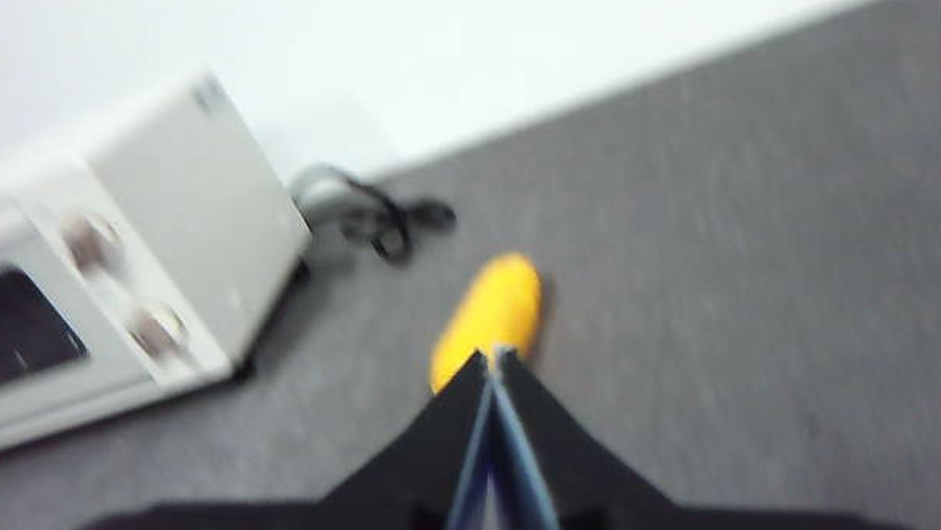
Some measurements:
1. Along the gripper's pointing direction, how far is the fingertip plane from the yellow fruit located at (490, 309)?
26.8 cm
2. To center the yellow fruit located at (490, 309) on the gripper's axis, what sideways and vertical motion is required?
left by 0.5 cm, then down by 12.9 cm
